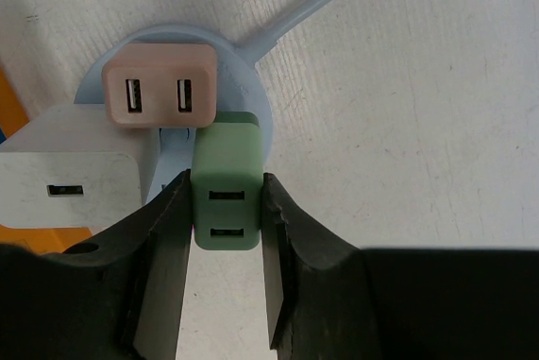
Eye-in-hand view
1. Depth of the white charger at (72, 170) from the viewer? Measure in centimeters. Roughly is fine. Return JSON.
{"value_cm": 13}
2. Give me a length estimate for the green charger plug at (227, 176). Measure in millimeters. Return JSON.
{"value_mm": 55}
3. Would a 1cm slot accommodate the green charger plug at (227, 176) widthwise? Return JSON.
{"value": false}
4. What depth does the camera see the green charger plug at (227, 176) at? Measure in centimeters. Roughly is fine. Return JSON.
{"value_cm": 13}
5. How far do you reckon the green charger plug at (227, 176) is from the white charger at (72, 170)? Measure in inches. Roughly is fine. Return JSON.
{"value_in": 2}
